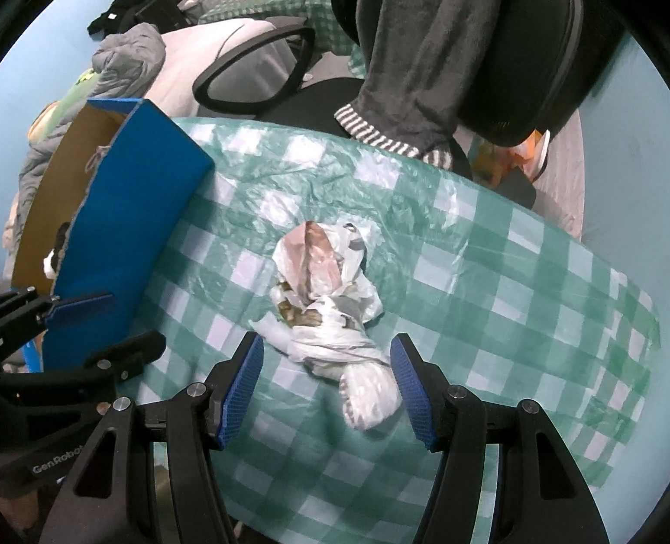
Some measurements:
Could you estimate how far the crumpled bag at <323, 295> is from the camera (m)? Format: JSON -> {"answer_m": 0.162}
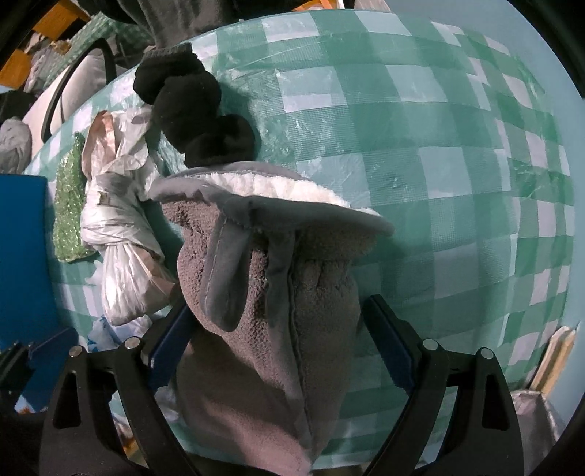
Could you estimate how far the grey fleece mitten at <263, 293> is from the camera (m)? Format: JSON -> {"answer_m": 0.075}
